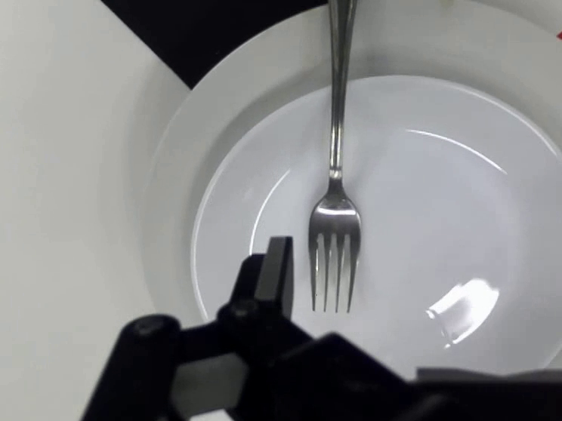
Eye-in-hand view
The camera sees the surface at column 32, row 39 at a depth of 10 inches.
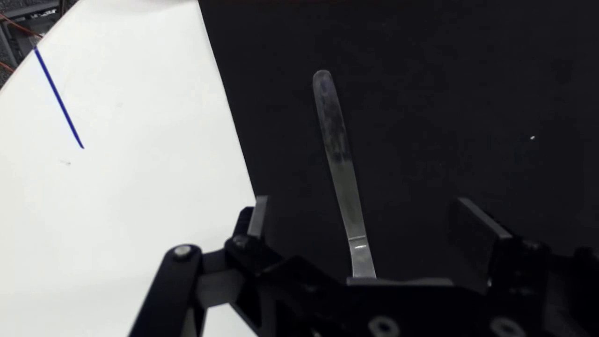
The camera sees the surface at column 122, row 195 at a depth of 9 inches.
